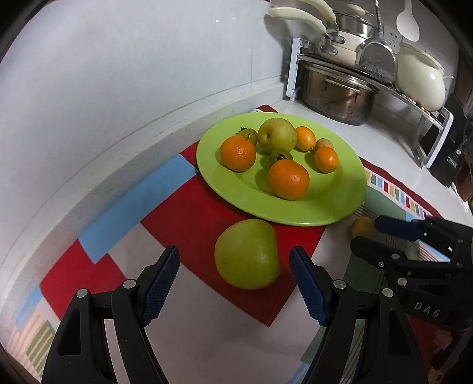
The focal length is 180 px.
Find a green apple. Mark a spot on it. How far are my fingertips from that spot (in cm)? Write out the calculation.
Where the fingertips would meet: pixel (234, 247), depth ≈ 13.1 cm
Green apple: pixel (247, 257), depth ≈ 10.4 cm
Forward = object depth - fingertip depth = 10.4 - 13.1 = -2.7 cm
Right of the fingertips ≈ 0.8 cm
Down from the fingertips ≈ -0.1 cm
Straight-line distance = √(forward² + right² + down²) = √((-2.7)² + 0.8² + (-0.1)²) = 2.8 cm
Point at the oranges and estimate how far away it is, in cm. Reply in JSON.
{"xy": [288, 179], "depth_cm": 15.6}
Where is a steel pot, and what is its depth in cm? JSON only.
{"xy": [337, 94], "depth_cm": 28.7}
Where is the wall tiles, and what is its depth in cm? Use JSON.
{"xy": [133, 74], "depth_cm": 12.8}
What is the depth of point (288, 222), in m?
0.15
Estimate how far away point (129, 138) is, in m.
0.17
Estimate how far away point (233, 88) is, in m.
0.26
